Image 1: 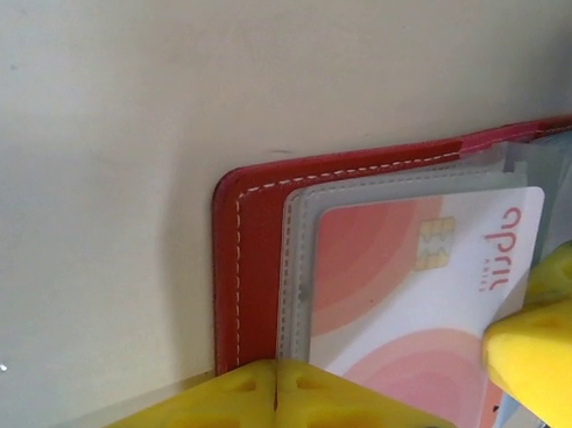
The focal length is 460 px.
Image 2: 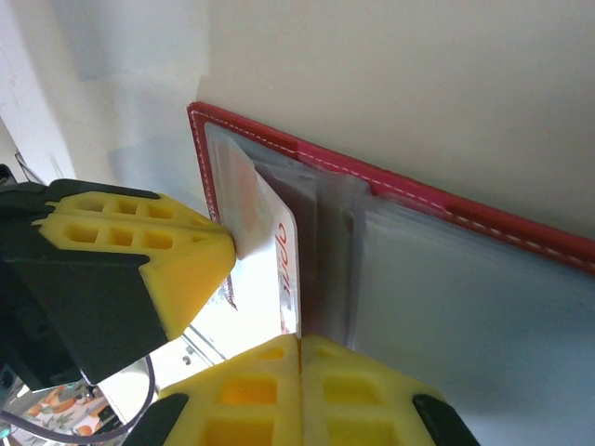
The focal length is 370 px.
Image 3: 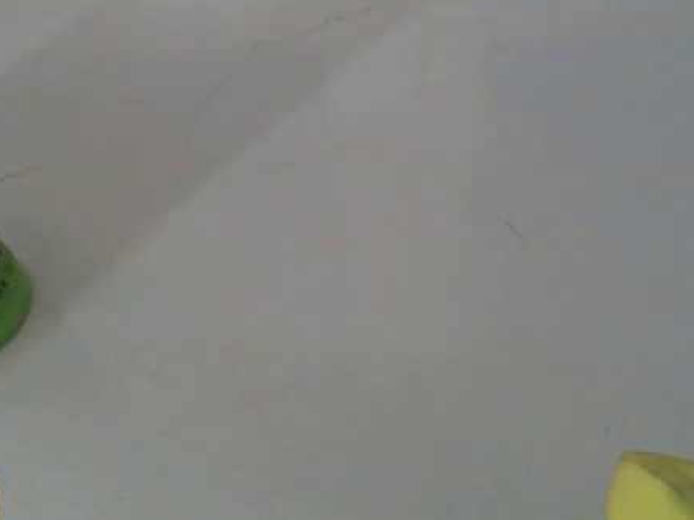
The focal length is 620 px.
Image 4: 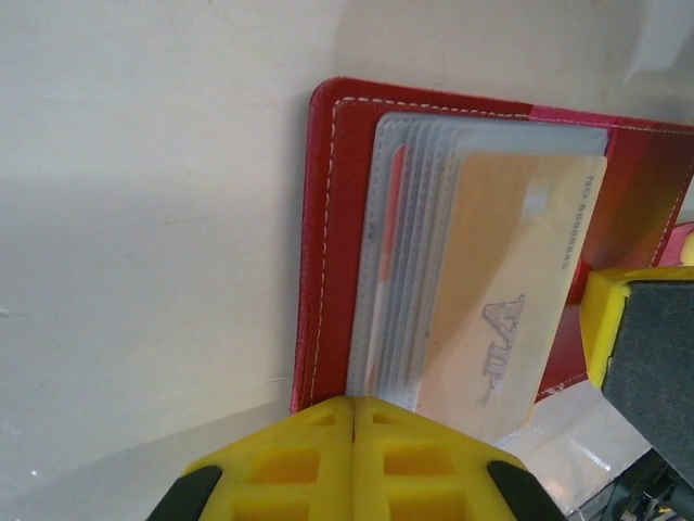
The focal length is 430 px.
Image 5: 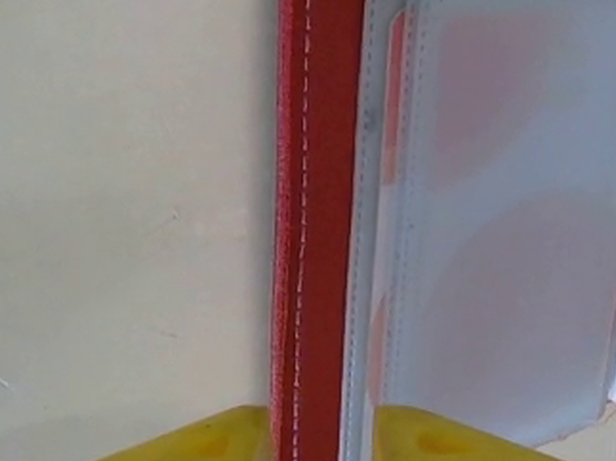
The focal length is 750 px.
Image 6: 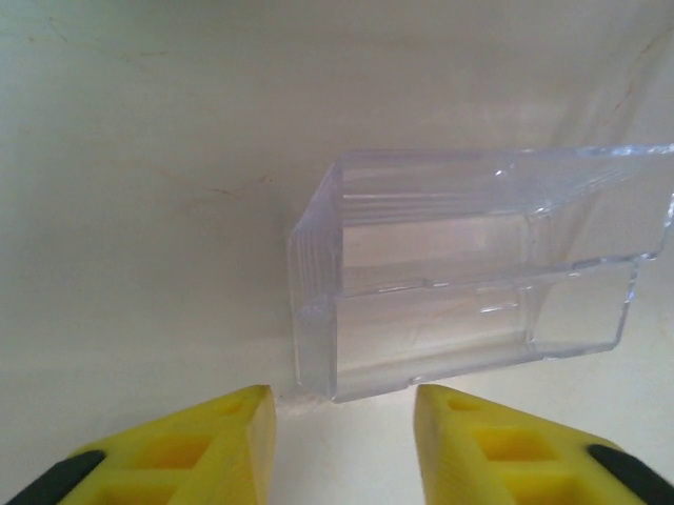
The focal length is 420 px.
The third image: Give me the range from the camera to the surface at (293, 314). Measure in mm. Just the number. 196
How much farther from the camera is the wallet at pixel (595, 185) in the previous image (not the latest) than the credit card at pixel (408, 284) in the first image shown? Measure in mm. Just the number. 43
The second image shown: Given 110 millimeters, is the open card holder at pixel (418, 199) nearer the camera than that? yes
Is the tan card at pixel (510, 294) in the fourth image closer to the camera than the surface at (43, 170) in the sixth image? yes
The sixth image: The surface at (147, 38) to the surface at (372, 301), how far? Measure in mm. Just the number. 118
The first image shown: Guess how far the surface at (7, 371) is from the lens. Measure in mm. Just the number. 61
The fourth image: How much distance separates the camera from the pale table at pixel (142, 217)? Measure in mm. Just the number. 63
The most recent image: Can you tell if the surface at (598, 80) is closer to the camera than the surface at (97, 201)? no
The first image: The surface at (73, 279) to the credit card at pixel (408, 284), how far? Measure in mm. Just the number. 65
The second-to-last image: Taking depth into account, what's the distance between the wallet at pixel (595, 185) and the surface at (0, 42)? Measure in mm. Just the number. 105
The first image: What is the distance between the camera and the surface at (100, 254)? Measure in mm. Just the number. 63
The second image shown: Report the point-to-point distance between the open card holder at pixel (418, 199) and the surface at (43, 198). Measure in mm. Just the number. 129
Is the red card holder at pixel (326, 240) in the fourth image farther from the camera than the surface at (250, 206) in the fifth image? no
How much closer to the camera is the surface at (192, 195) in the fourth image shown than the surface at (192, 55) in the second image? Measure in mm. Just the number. 53
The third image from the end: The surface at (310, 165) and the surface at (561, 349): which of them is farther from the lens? surface at (561, 349)
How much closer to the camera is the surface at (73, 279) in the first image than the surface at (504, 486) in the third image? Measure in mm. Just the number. 99
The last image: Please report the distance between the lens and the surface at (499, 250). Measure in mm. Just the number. 175
